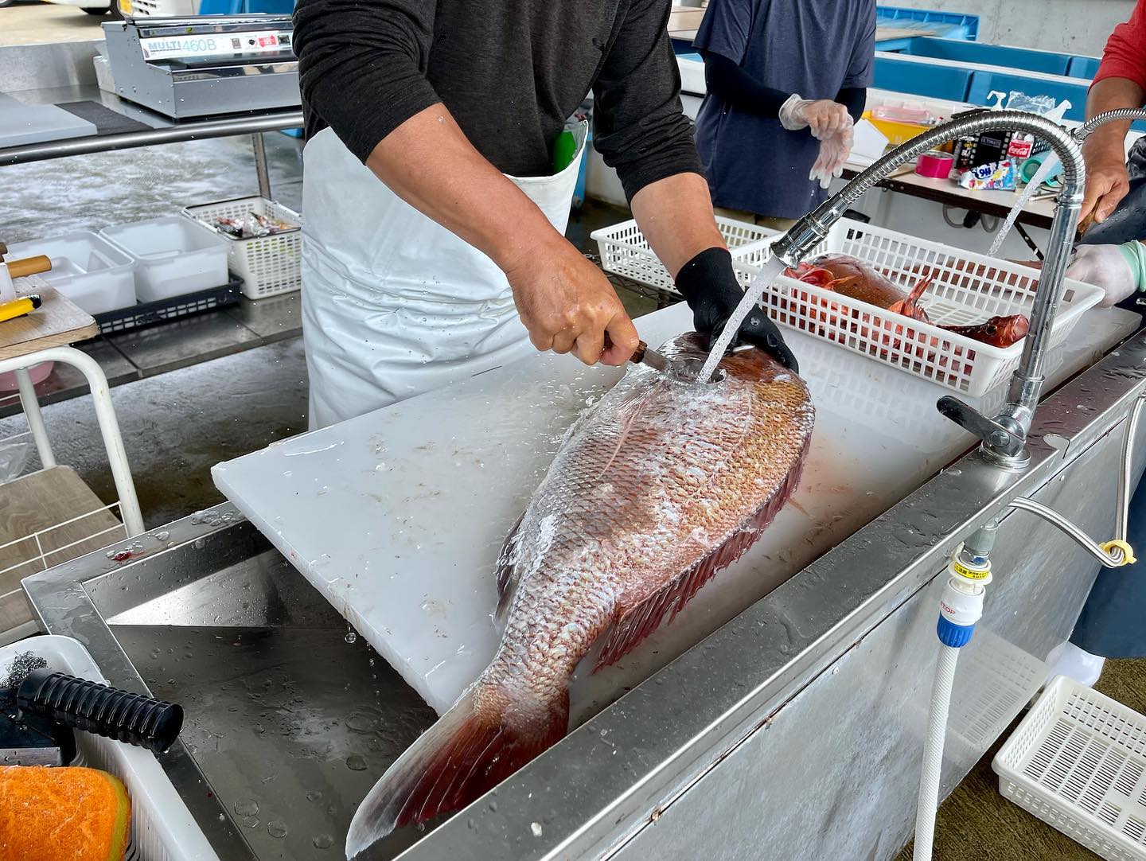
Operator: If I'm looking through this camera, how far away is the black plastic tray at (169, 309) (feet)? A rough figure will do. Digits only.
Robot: 8
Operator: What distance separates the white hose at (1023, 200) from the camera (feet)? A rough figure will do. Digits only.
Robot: 5
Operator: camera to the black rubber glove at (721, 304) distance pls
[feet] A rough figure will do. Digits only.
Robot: 4
